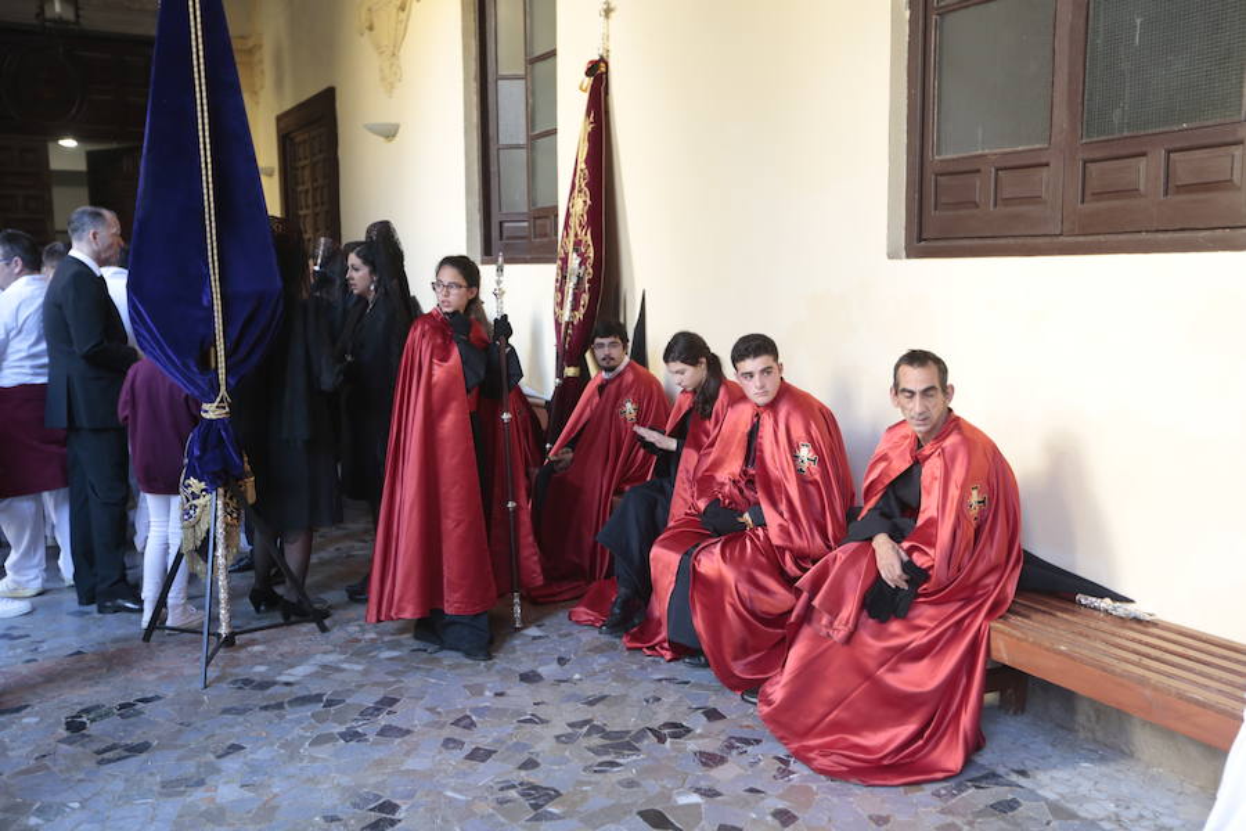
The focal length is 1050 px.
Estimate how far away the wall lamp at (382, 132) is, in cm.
839.8
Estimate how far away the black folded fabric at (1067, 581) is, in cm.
340.4
